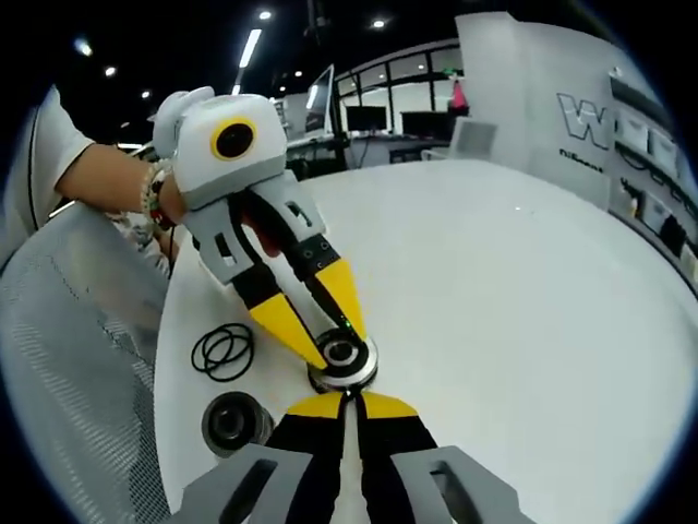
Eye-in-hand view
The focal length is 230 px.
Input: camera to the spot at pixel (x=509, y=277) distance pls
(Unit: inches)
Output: about 7.6 in
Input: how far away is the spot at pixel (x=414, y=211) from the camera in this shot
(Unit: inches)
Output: about 13.3 in
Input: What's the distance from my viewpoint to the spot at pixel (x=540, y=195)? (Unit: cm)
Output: about 43.9 cm
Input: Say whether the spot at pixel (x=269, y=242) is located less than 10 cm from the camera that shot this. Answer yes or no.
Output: no
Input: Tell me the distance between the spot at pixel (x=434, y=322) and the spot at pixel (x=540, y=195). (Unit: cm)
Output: about 58.6 cm
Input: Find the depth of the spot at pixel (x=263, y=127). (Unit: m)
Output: about 0.106 m
